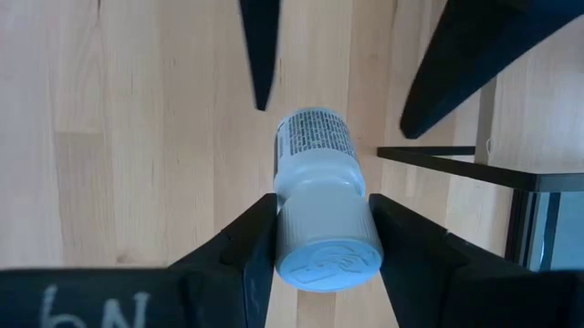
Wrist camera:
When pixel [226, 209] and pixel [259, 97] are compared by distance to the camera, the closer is pixel [259, 97].
